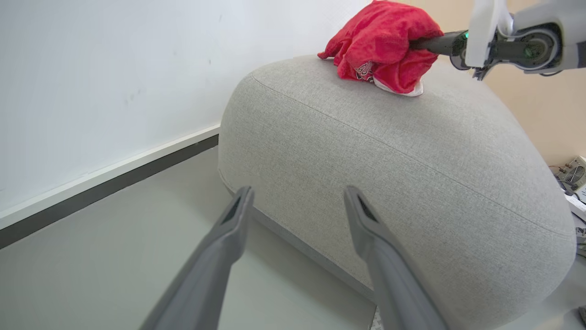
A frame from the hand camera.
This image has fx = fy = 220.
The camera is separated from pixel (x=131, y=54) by 39 cm.
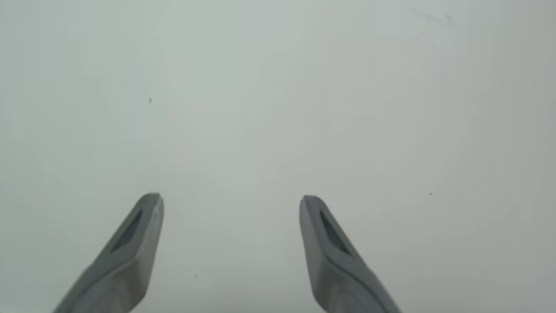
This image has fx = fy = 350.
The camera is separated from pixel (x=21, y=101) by 52 cm.
